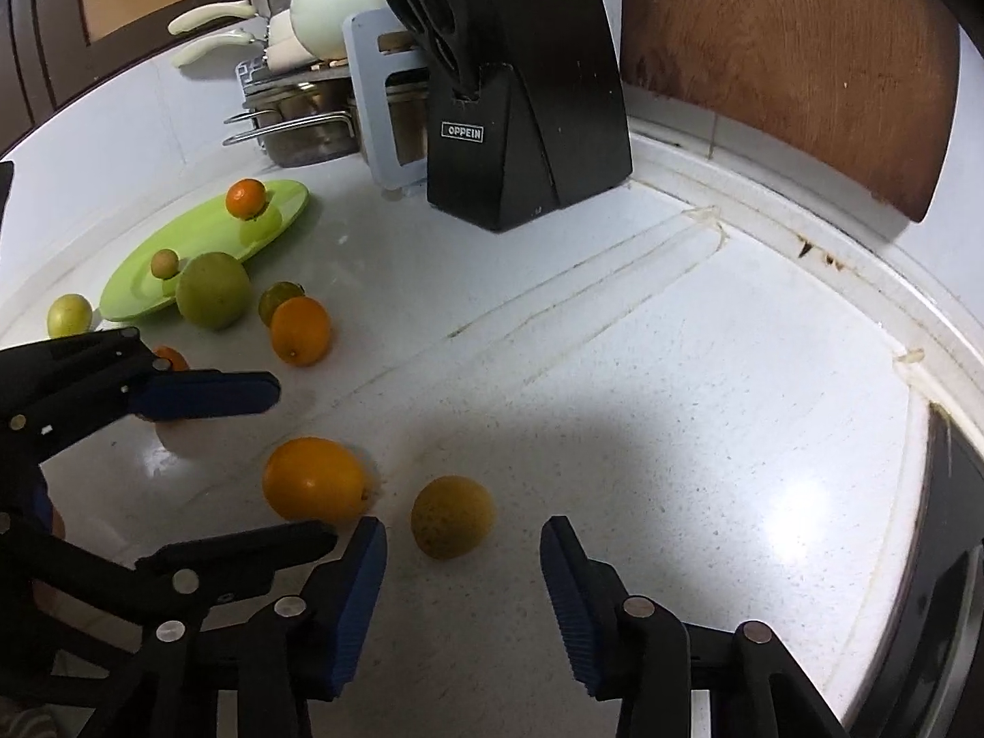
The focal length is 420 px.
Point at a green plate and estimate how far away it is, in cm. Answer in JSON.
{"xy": [133, 293], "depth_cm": 27.6}
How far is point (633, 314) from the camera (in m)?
0.209
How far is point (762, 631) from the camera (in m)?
0.061
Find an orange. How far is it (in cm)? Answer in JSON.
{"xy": [311, 478], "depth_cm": 13.2}
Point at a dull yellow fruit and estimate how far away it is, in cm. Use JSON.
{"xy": [455, 509], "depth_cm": 12.8}
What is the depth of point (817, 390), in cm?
16.8
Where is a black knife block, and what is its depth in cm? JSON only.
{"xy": [526, 121], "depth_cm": 21.3}
